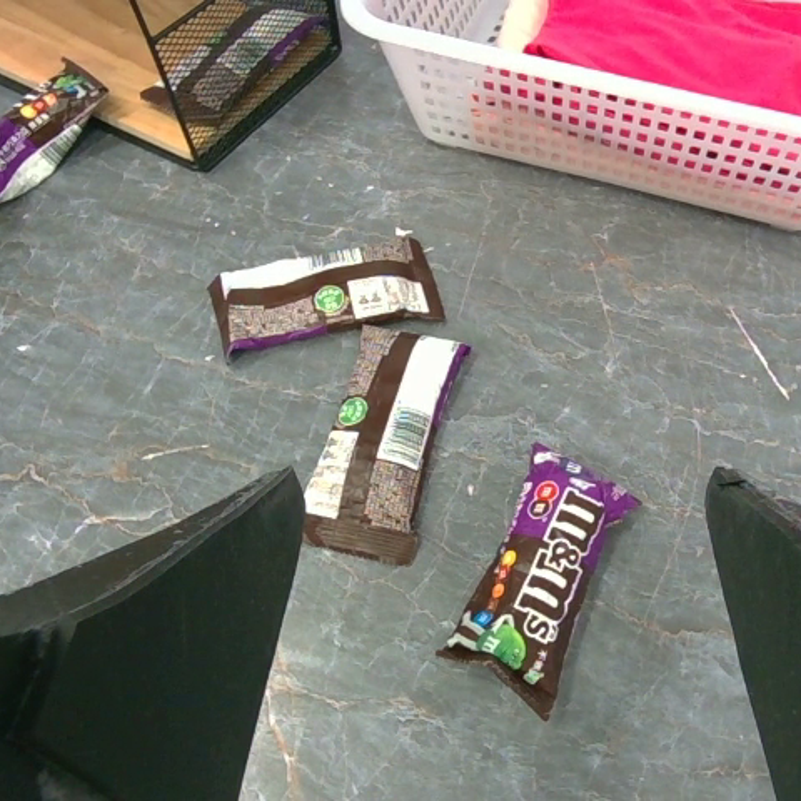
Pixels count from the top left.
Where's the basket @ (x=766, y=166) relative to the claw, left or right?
right
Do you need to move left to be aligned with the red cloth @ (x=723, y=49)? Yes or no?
No.
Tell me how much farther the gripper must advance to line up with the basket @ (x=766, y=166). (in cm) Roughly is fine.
28
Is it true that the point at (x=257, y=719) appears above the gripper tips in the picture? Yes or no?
No.
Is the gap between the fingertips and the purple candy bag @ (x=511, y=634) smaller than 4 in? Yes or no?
No.
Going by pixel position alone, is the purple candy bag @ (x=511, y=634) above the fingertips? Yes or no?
No.
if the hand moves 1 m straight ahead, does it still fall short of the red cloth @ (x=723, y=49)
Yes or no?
No.
